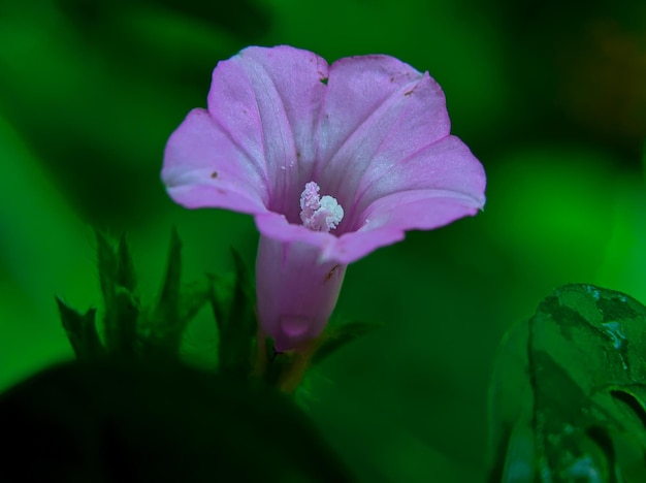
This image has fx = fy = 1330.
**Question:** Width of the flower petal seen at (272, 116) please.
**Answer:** 6 millimeters

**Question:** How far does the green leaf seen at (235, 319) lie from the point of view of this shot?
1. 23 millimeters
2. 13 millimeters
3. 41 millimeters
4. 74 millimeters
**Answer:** 4

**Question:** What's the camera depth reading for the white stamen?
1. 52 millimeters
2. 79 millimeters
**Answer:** 2

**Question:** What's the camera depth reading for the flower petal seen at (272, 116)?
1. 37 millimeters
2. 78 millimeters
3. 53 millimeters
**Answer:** 2

